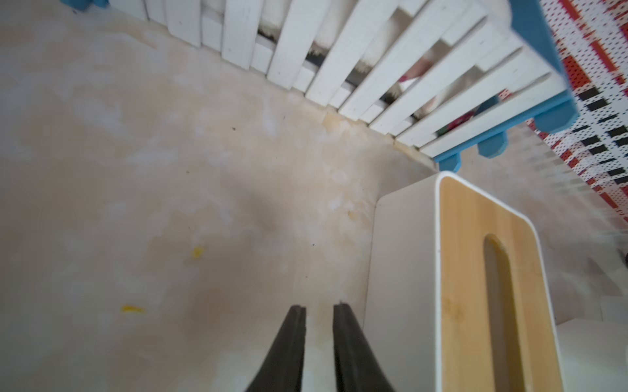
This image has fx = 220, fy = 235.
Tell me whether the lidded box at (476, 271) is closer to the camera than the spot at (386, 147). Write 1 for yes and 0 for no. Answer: 1
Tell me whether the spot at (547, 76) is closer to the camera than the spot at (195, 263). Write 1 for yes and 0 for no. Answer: 0
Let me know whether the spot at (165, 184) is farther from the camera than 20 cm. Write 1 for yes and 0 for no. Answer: 0
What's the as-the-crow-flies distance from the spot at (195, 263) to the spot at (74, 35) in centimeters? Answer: Approximately 13.4 cm.
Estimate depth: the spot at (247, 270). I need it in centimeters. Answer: Approximately 12.9 cm.
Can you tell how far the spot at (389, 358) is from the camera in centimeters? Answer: Approximately 12.3 cm.
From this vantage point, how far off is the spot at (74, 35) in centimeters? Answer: Approximately 12.0 cm.
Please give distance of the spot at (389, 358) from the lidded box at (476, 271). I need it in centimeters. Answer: Approximately 7.0 cm.
